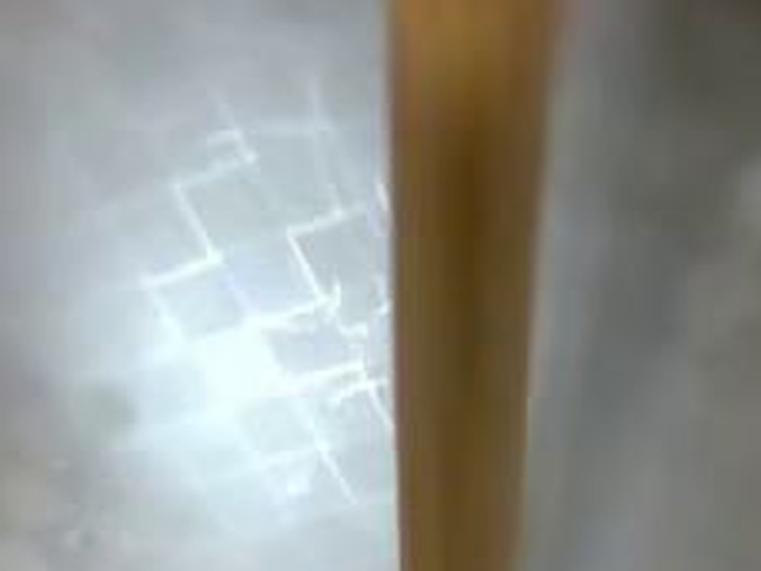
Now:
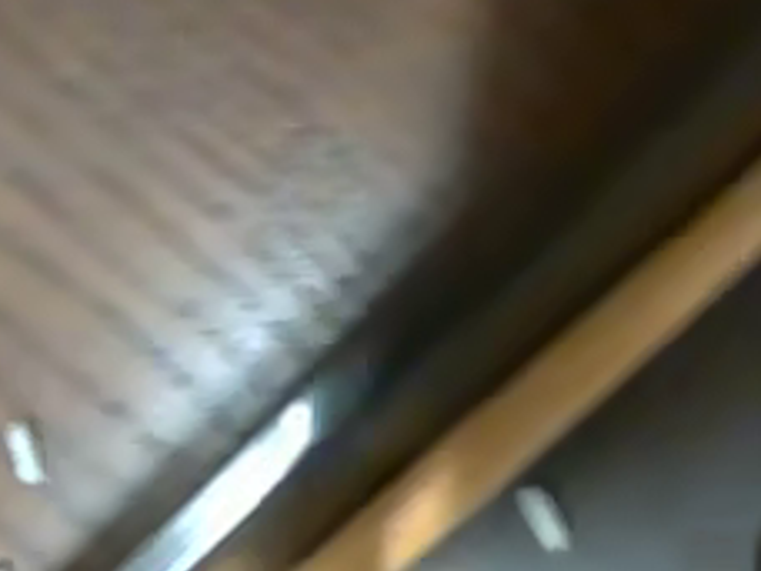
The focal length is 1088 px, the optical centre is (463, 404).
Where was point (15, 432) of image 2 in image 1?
out of view
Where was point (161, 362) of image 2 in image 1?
out of view
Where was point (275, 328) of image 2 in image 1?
out of view
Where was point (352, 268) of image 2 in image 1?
out of view
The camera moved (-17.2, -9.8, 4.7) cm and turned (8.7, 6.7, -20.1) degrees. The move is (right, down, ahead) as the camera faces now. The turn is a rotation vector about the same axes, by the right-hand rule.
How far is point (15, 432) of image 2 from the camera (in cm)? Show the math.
Match in image 1: out of view, so can't triangulate
Estimated depth ≈ 11.4 cm
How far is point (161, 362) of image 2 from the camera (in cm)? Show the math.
Match in image 1: out of view, so can't triangulate
Estimated depth ≈ 10.9 cm
